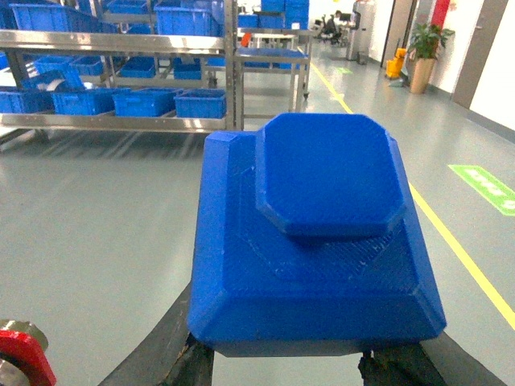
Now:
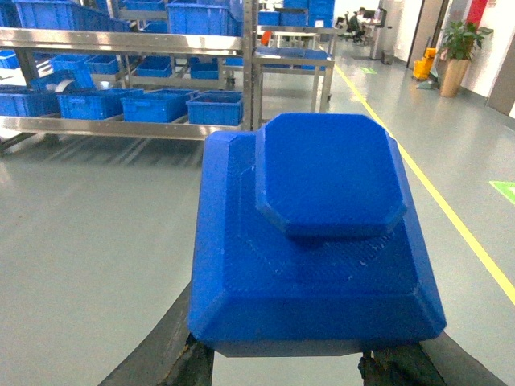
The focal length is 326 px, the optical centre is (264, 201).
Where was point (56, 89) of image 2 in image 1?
[48, 88]
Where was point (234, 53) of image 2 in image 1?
[217, 52]
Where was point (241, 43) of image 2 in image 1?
[223, 43]
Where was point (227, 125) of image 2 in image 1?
[212, 117]
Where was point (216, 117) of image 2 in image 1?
[202, 111]
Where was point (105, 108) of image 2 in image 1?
[97, 104]
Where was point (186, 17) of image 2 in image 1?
[172, 20]
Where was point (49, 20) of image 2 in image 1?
[44, 23]
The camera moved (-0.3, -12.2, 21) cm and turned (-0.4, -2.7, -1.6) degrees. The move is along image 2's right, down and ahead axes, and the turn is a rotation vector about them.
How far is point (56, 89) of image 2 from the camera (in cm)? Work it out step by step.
In image 1: (48, 88)
Lens distortion: small
With the camera's turn undone = (48, 88) rotated by (0.4, 2.7, 1.6) degrees = (72, 83)
Disparity in x = 72 − 56 = 16 px
Pixels from centre = 72 − 264 = -192 px
Depth = (focal length × move right − pixels from centre × move ahead) ÷ disparity = (326 × (-0.3) − (-192) × 21) ÷ 16 = (-97.8 − (-4032)) ÷ 16 = 3934.2 ÷ 16 = 245.9 cm
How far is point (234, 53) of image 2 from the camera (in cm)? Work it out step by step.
In image 1: (217, 52)
Lens distortion: small
With the camera's turn undone = (217, 52) rotated by (0.4, 2.7, 1.6) degrees = (237, 49)
Disparity in y = 49 − 53 = -4 px, too small to triangulate
Estimated depth ≈ 192.0 cm
